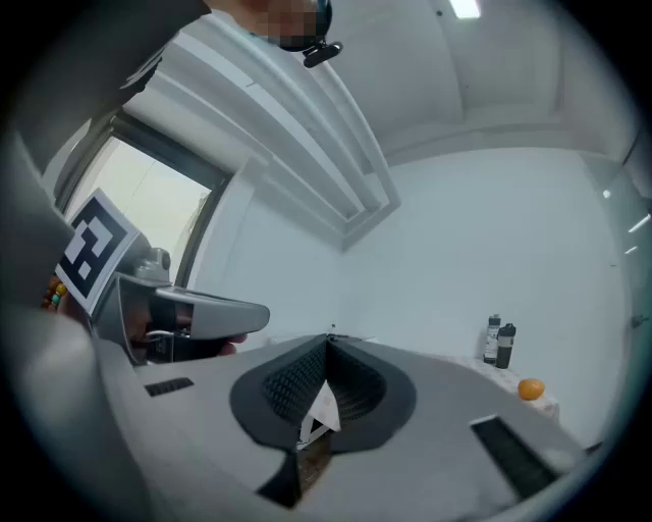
Of the two, point (255, 338) and point (291, 128), which is closest to the camera?
Answer: point (255, 338)
How far would I have to move to get from point (366, 219) to point (304, 222) in a straight line?
Answer: 62.5 centimeters
Check whether point (304, 222) lies at a greater depth than point (366, 219). Yes or no?
Answer: no
Out of point (282, 266) and point (325, 353), which one is the farther away?
Answer: point (282, 266)
